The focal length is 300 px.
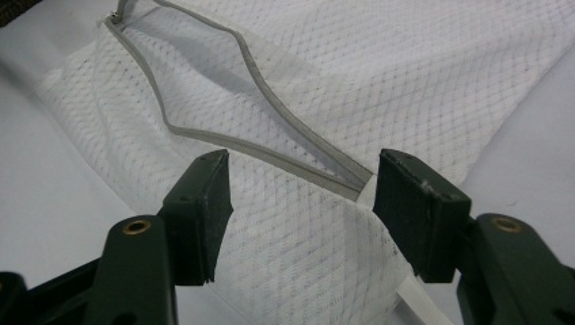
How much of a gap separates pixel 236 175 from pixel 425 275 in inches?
4.28

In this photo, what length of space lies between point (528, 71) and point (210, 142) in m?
0.192

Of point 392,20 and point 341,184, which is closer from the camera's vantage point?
point 341,184

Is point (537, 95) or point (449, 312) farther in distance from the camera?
point (537, 95)

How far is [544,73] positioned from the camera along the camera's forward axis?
172 millimetres

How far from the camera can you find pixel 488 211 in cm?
14.1

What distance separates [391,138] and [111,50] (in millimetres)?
197

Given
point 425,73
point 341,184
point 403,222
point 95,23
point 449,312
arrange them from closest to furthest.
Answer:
point 403,222 < point 449,312 < point 341,184 < point 425,73 < point 95,23

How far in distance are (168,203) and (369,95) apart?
13.9 centimetres

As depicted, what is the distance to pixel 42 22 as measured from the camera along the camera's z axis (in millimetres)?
258

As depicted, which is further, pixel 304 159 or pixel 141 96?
pixel 141 96

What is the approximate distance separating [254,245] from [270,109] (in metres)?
0.081

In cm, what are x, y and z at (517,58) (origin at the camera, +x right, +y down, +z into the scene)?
(14.1, -6.3, 17.8)

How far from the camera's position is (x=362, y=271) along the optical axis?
131 millimetres

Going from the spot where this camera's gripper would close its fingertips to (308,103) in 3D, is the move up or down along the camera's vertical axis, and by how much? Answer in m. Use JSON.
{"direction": "up", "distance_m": 0.041}

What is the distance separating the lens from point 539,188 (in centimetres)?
14.4

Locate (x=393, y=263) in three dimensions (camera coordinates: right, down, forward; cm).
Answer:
(4.8, 4.5, 13.1)

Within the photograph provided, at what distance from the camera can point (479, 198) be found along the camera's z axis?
0.145 meters

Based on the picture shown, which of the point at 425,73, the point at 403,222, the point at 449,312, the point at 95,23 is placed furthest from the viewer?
the point at 95,23

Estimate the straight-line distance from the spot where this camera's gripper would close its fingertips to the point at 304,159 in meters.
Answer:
0.051

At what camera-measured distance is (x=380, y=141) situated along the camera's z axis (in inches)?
6.35

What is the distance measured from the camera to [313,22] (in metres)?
0.212

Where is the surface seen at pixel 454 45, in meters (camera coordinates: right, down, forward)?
(0.110, -0.076, 0.191)

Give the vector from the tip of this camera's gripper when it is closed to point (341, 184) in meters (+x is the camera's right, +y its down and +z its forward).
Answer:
(0.019, 0.005, 0.041)

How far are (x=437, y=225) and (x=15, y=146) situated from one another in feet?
0.826

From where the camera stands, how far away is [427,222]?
0.074 metres

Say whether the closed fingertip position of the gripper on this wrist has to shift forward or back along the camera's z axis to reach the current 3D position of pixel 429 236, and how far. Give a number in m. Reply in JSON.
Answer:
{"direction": "back", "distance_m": 0.038}
